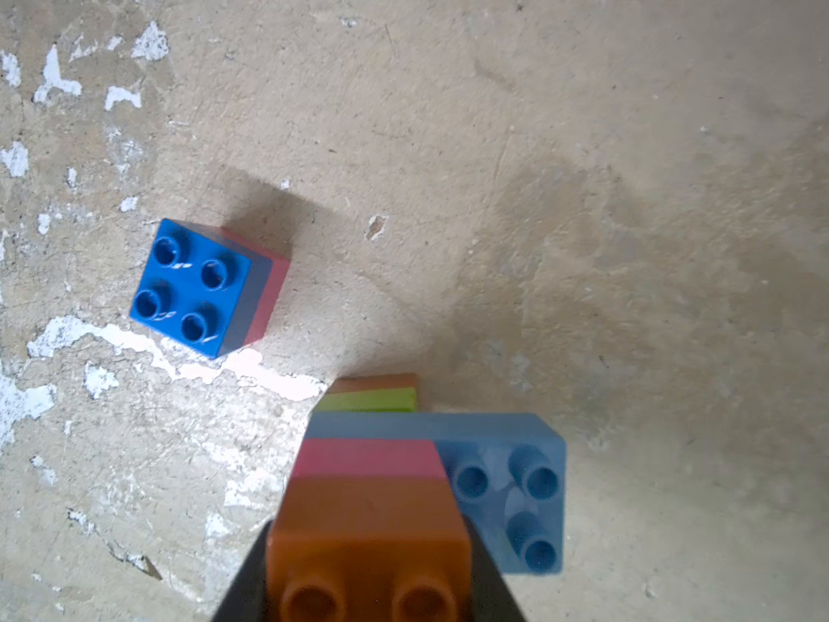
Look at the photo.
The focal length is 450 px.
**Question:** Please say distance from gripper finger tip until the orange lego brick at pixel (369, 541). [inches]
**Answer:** The gap is 1.2 inches.

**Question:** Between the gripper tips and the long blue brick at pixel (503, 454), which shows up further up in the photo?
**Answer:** The long blue brick at pixel (503, 454) is further up in the photo.

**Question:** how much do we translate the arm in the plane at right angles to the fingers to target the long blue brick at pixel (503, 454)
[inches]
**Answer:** About 1.3 inches right and 0.2 inches up.

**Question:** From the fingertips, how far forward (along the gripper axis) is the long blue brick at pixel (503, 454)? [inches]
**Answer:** 0.7 inches or so.

